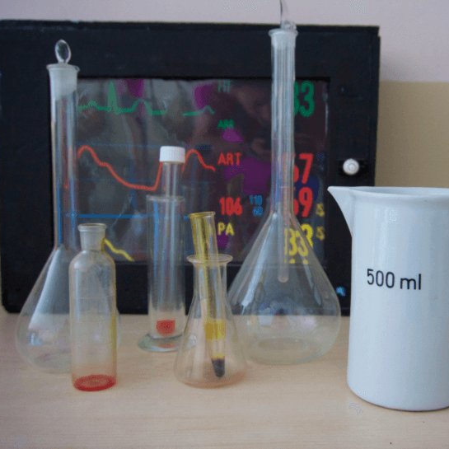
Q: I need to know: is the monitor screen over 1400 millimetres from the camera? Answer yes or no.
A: No.
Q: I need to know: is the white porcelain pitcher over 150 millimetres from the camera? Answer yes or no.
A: Yes.
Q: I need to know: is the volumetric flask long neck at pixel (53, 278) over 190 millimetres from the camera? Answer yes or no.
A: Yes.
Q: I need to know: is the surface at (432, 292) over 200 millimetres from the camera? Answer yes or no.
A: Yes.
